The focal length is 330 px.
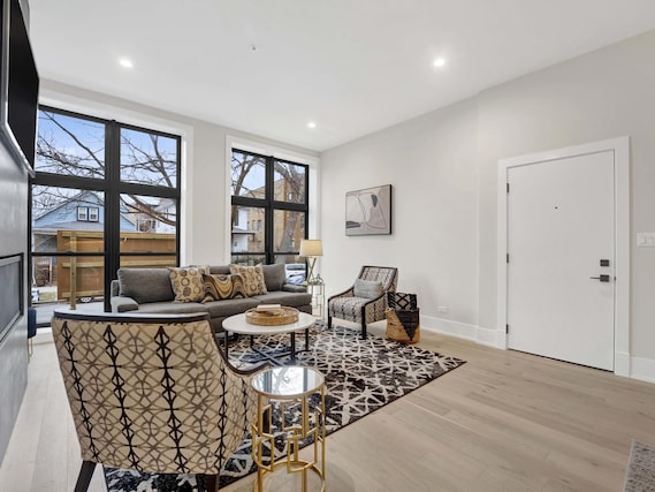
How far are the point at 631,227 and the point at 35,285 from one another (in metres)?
6.18

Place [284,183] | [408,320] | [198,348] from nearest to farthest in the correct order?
[198,348]
[408,320]
[284,183]

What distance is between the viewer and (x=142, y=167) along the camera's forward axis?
4578 millimetres

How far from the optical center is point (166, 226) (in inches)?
187

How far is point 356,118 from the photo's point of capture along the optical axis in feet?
15.4

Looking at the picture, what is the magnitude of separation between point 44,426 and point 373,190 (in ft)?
14.6

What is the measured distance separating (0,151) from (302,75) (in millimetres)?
2678

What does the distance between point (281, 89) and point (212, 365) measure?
3.52 metres

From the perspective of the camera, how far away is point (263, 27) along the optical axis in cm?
282

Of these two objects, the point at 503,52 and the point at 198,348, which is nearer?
the point at 198,348

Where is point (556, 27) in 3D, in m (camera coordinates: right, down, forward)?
(1.94, -1.85, 2.66)

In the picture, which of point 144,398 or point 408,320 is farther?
point 408,320

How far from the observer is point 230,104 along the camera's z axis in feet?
14.2

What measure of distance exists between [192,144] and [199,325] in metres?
4.22

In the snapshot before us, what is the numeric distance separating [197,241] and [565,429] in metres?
4.53

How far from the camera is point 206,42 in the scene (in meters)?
3.05

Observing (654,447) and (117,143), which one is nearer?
(654,447)

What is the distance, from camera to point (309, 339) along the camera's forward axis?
12.2 feet

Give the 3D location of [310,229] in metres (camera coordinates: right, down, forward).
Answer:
(-0.32, -0.31, 6.34)

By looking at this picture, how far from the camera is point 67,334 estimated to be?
124 centimetres

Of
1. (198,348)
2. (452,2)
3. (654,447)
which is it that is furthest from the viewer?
(452,2)

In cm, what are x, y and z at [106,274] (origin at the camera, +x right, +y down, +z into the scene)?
(-281, 37, 428)

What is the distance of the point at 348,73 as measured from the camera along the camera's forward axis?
3.51 metres
